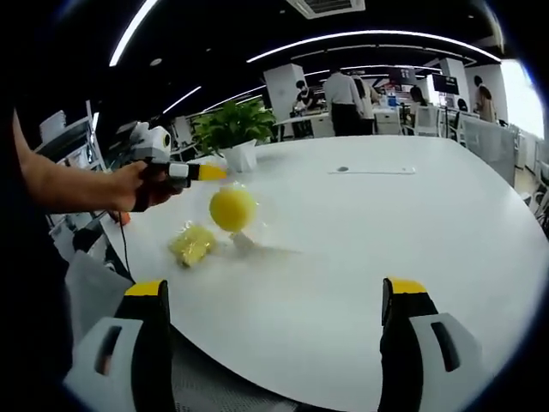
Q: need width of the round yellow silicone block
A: Something like 7.8 cm.
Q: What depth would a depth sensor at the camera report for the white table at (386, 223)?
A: It's 30.1 cm away.
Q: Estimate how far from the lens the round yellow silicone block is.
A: About 28.9 cm.
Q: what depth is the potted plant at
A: Roughly 68.9 cm from the viewpoint.
